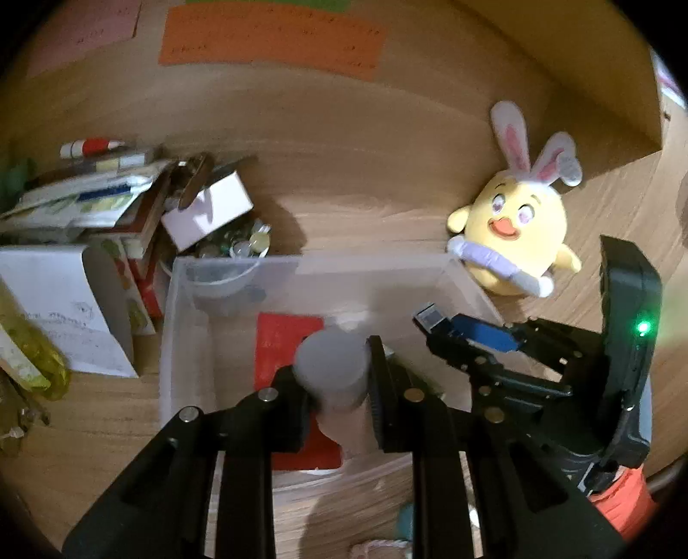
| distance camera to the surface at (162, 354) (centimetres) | 11.4 |
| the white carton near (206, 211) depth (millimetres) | 183 |
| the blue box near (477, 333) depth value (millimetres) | 184 |
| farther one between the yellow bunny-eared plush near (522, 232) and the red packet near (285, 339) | yellow bunny-eared plush |
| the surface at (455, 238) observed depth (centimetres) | 36.6 |
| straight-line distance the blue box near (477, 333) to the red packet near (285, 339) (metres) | 0.148 |
